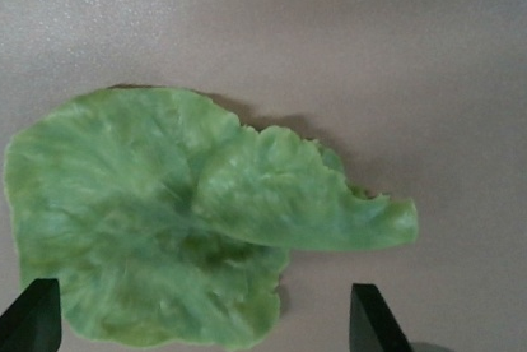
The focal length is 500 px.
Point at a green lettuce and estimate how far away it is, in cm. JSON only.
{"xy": [166, 211], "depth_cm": 17.5}
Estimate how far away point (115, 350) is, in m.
0.202
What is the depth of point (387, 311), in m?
0.130
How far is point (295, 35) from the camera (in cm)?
16.9
